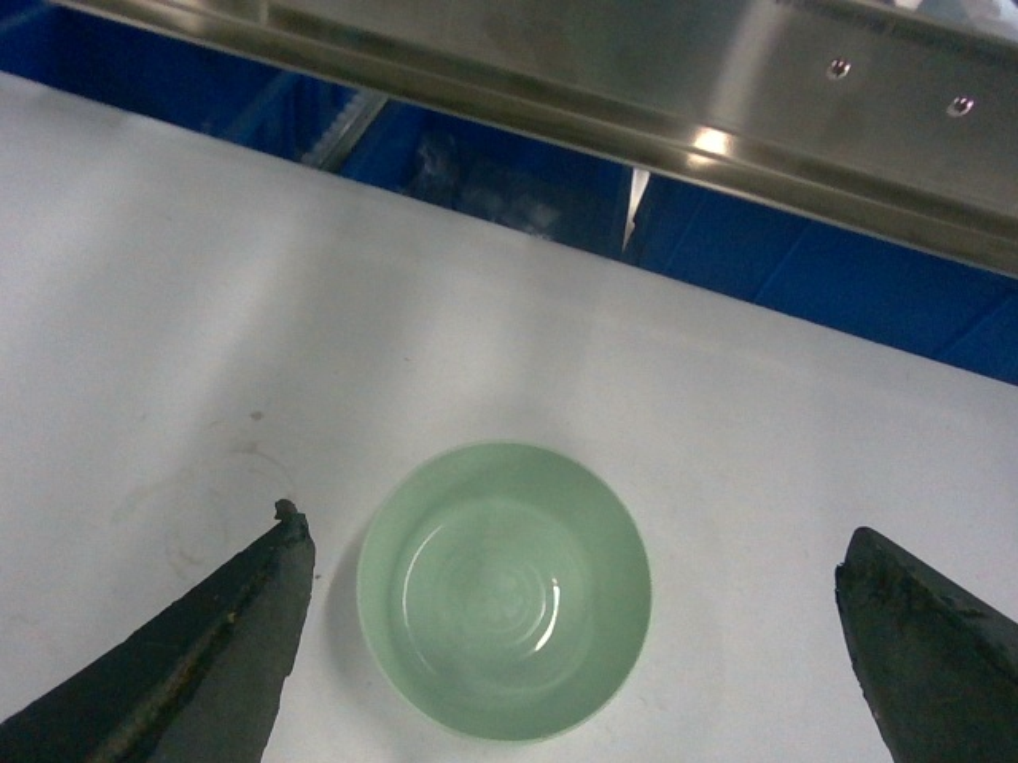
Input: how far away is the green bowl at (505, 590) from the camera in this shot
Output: About 29.4 centimetres.
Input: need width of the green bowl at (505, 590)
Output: It measures about 11.7 centimetres.
